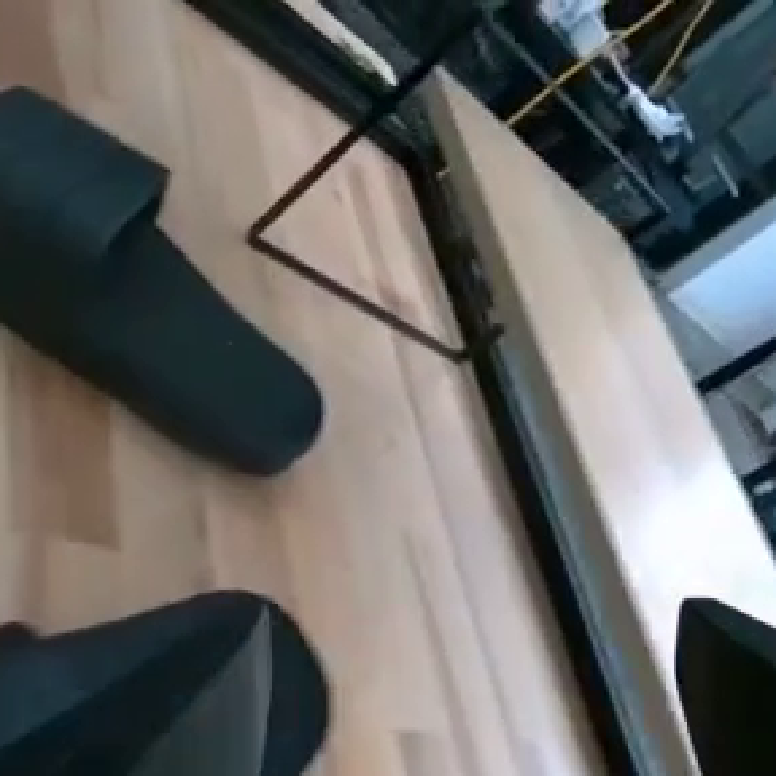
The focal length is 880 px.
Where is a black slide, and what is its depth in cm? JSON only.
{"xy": [49, 230], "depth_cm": 31.3}
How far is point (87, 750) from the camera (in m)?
0.07
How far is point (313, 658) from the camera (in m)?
0.33
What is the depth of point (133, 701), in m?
0.08
